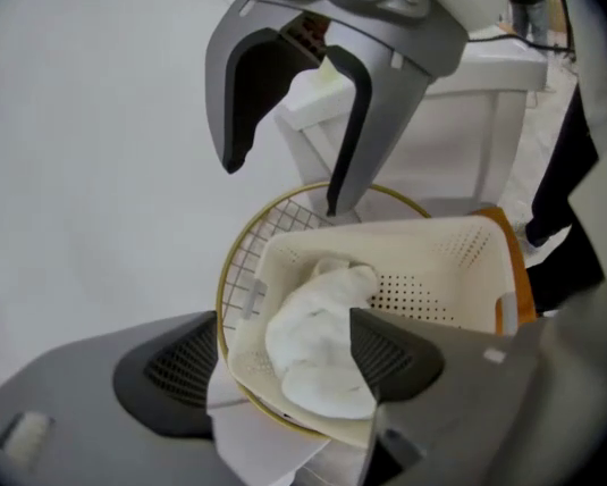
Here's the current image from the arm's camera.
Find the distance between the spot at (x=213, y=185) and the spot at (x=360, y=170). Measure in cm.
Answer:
~27.2 centimetres.
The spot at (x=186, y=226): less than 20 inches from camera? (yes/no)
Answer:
Yes.
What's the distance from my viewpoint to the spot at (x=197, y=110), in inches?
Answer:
~8.5 inches.
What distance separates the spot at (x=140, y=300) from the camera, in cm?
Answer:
~20.8 centimetres.
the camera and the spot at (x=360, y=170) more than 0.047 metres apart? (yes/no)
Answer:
Yes.
